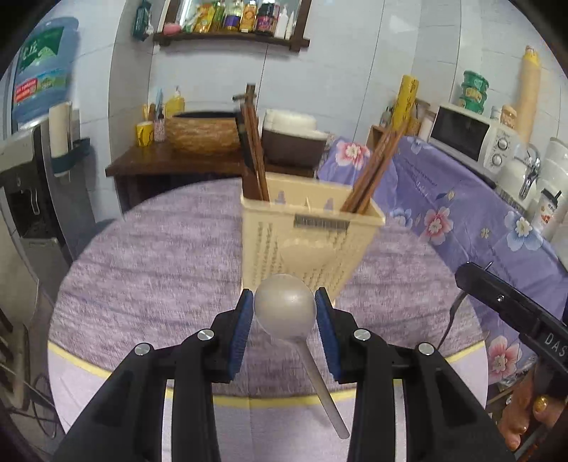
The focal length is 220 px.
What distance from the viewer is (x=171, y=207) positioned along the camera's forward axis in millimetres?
421

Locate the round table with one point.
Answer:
(149, 277)

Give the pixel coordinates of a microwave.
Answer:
(472, 135)

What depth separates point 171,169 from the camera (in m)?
0.645

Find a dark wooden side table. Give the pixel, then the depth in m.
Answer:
(170, 160), 0.654 m

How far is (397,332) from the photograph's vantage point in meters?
0.270

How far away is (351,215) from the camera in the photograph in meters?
0.194

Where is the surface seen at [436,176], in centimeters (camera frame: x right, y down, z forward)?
(62.9, -25.6, 71.5)

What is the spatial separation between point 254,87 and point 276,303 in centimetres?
104.4

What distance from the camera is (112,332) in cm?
19.1

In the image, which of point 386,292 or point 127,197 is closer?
point 386,292

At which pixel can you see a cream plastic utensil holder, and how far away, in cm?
[309, 238], 20.7 cm

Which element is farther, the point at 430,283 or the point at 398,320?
the point at 430,283

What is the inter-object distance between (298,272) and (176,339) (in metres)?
0.167

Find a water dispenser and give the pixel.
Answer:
(39,107)

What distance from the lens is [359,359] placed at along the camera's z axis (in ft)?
0.224

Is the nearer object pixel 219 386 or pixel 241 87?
pixel 219 386

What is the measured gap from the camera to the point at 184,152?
0.701 m

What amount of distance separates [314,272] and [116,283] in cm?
28.5

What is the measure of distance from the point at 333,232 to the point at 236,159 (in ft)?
2.012

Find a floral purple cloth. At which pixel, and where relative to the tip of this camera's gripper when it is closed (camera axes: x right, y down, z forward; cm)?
[462,213], offset (63.2, -12.3, 45.1)

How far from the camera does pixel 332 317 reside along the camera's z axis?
0.303 feet

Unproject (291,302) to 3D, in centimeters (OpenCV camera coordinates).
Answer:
(0.4, 3.5, 11.6)
